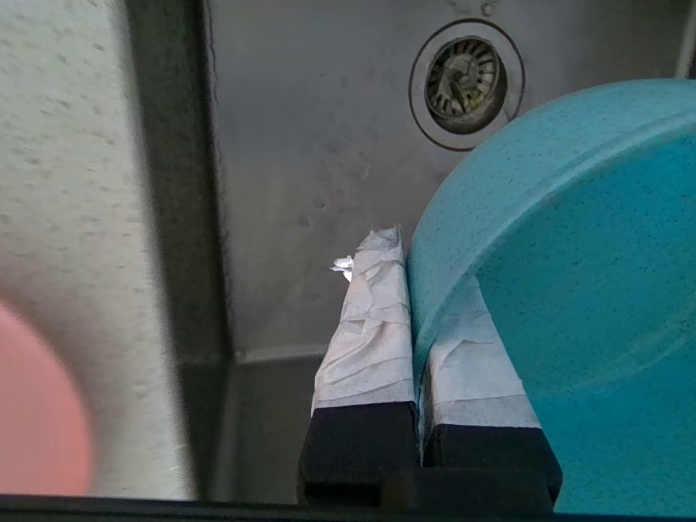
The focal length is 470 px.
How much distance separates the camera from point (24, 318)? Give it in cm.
21.5 centimetres
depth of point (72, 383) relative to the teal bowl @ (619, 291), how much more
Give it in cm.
5.4 centimetres
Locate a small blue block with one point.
I don't see any small blue block in this image.
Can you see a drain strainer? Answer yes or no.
Yes
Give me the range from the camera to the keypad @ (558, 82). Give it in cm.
The camera can't see the keypad from here.
